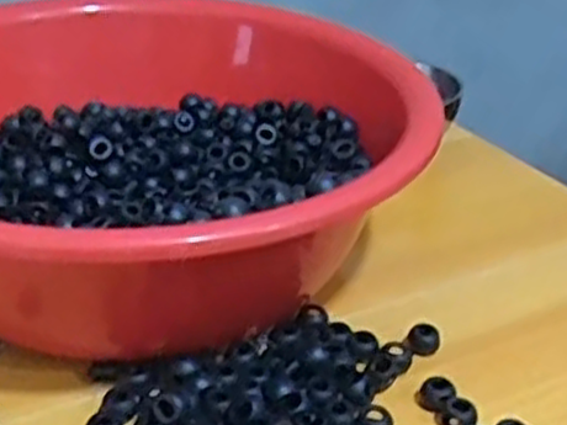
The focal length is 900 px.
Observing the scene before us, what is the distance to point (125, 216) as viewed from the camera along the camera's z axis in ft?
1.742

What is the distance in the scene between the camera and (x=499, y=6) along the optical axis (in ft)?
3.085

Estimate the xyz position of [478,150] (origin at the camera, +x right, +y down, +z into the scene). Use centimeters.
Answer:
(15.5, -4.9, 71.4)

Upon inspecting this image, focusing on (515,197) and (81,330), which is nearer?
(81,330)

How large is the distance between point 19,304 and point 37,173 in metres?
0.127

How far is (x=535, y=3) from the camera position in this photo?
3.090 ft

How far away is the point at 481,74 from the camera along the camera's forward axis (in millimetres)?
1005

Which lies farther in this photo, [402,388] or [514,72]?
[514,72]

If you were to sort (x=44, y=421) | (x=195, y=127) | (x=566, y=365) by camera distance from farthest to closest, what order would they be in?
(x=195, y=127) > (x=566, y=365) > (x=44, y=421)

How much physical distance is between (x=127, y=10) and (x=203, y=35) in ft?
0.199

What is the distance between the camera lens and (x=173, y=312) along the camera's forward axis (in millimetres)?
495

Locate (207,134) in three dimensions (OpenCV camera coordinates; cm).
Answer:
(-5.1, -5.3, 60.7)

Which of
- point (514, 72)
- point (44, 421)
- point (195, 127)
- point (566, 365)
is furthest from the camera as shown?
point (514, 72)

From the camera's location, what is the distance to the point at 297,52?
0.614 m

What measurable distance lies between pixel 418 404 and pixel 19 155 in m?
0.301

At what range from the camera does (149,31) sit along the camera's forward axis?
65.2cm

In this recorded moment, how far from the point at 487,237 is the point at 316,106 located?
15.9 cm

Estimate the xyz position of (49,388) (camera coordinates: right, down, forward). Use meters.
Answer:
(-0.119, 0.090, 0.460)

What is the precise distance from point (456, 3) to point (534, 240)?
389 mm

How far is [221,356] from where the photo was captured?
0.474 m

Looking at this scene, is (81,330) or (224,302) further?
(224,302)

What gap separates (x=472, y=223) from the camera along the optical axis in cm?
66.8

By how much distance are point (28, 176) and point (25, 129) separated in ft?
0.170
